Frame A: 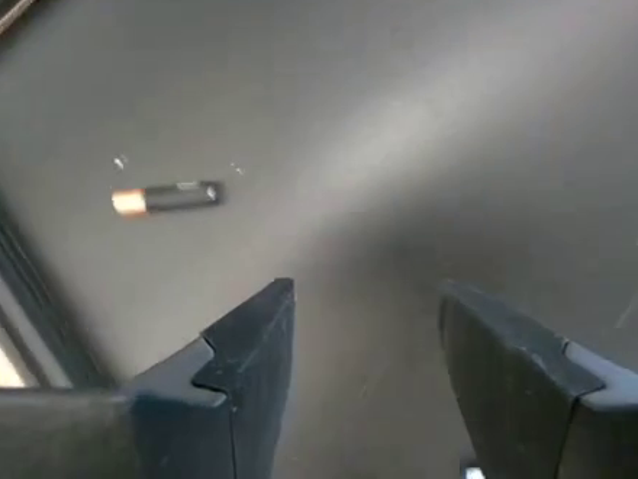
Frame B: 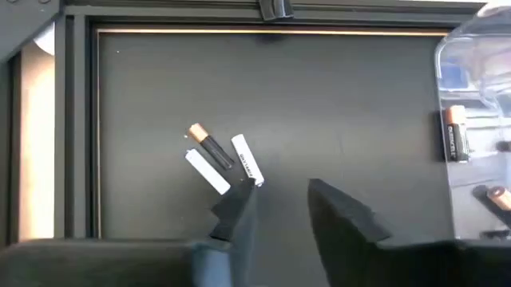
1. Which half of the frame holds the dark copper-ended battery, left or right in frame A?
Left
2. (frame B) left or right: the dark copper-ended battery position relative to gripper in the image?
Right
